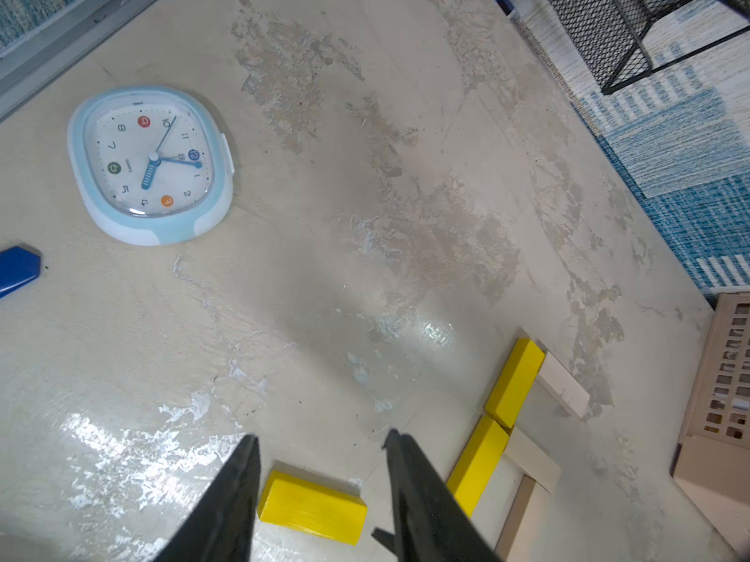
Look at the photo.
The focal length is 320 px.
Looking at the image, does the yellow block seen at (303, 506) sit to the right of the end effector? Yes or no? No.
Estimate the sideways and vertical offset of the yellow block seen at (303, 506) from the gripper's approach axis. 2.5 centimeters left; 18.9 centimeters down.
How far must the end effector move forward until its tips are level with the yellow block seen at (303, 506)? 8.8 centimeters.
